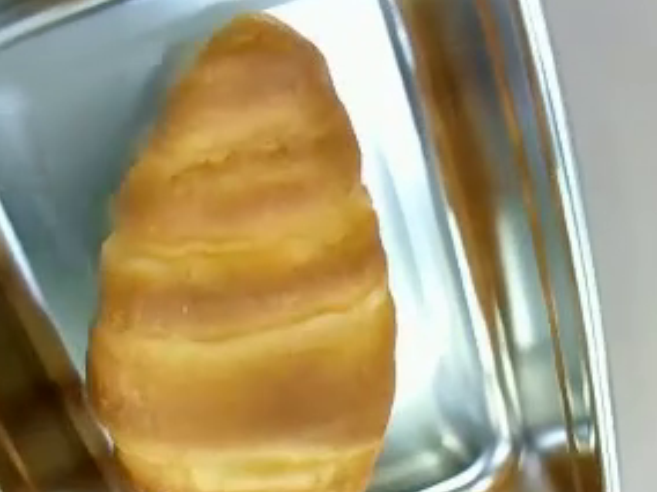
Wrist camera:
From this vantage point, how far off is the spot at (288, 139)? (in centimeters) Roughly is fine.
16 cm
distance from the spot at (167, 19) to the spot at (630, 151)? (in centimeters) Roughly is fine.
12 cm
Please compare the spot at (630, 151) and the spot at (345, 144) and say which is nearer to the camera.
The spot at (345, 144)
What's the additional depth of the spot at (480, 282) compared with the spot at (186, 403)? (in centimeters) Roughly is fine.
5 cm
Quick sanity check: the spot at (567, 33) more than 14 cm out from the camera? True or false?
True
